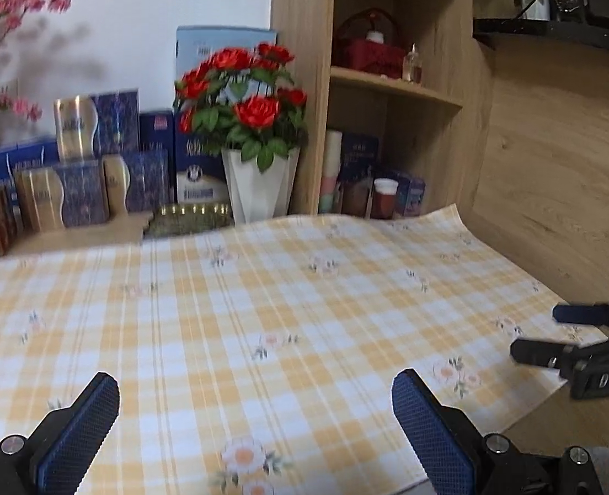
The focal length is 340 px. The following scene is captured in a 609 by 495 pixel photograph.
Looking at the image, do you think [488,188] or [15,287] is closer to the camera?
[15,287]

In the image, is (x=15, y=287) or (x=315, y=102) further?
(x=315, y=102)

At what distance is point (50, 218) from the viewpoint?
2.208ft

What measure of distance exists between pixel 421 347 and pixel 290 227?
15.73 inches

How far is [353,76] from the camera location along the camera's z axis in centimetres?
64.9

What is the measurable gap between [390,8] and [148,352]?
1212 millimetres

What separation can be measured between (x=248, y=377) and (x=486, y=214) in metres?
0.853

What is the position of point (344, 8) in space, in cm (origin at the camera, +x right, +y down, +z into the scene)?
(15.7, -75.6, 87.7)

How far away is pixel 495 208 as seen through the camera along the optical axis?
2.850 ft

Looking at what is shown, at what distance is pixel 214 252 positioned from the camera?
0.600m

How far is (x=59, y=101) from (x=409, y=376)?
868mm

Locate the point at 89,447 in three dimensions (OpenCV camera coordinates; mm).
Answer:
(-60, 57, 71)

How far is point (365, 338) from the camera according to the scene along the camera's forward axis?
0.432 metres

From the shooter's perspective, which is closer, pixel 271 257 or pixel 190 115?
pixel 271 257

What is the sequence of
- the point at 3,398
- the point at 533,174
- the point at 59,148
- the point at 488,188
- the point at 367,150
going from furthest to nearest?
the point at 367,150, the point at 488,188, the point at 533,174, the point at 59,148, the point at 3,398

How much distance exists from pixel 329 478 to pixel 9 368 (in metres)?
0.382

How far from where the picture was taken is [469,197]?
924mm

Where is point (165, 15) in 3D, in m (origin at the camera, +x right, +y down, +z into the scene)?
(-0.359, -0.672, 0.741)

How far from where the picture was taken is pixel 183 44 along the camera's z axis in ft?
2.412

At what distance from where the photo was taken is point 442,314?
0.502 metres

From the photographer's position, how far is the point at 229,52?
59.4cm

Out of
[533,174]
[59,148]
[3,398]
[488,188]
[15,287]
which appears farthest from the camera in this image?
[488,188]

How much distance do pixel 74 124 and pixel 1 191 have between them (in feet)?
0.799
